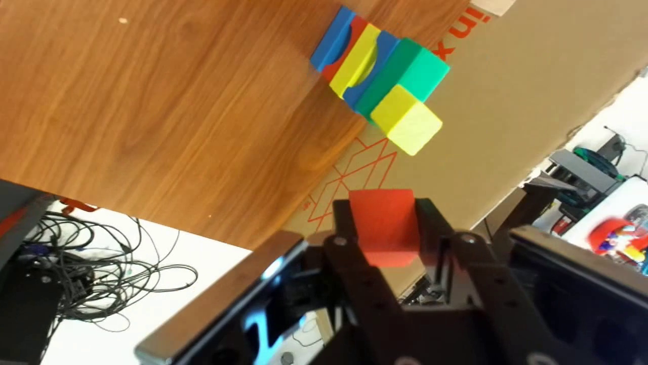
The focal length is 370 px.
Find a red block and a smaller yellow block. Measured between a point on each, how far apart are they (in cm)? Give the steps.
Red block: at (385, 223), depth ≈ 16.0 cm
Smaller yellow block: at (405, 121), depth ≈ 23.9 cm
Gap across the image ≈ 6.2 cm
Depth gap = 23.9 - 16.0 = 7.9 cm
Total distance = √(gap across the image² + depth gap²) = √(6.2² + 7.9²) = 10.0 cm
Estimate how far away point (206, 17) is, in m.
0.318
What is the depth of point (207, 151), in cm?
39.8
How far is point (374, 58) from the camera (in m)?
0.298
